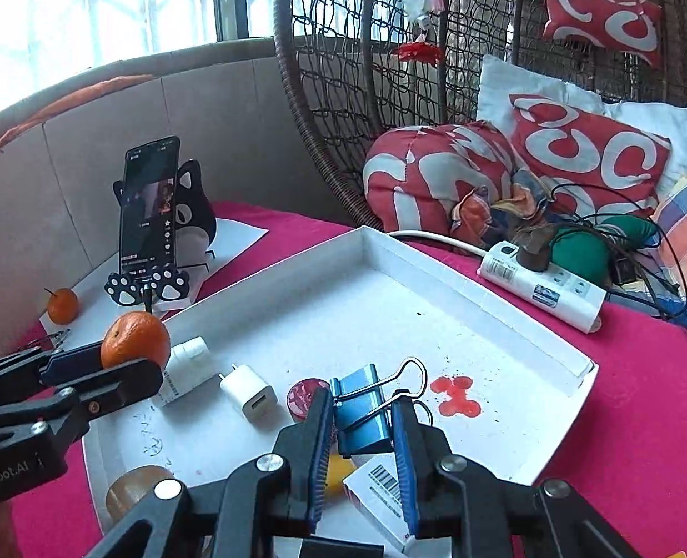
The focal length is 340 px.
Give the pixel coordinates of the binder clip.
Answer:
[362,414]

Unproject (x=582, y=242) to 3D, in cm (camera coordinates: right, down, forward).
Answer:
(31.1, -5.4, 36.8)

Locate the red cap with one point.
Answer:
(305, 398)

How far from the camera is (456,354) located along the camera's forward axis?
0.821ft

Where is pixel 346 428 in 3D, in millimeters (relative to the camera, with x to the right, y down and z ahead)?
(1, 54, 116)

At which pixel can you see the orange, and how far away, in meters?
(136, 341), 0.140 meters

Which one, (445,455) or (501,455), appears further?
(501,455)

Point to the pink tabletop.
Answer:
(670, 433)

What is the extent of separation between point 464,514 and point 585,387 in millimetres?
174

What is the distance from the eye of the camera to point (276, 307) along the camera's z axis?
307mm

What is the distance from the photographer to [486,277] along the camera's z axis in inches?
12.28

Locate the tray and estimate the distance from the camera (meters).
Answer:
(474, 289), 0.259 meters

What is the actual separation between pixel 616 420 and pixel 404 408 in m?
0.206

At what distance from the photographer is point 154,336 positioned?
5.76 inches

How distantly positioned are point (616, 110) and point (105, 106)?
101.6 centimetres

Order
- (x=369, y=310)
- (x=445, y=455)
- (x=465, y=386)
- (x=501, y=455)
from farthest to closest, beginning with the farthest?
(x=369, y=310), (x=465, y=386), (x=501, y=455), (x=445, y=455)

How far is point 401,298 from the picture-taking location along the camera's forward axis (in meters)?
0.308

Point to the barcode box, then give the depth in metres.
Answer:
(381, 493), 0.143 metres

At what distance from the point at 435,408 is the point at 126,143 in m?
0.509

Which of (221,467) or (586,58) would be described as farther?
(586,58)

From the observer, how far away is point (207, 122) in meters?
0.506

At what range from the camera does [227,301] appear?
28.0 cm

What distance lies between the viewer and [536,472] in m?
0.134
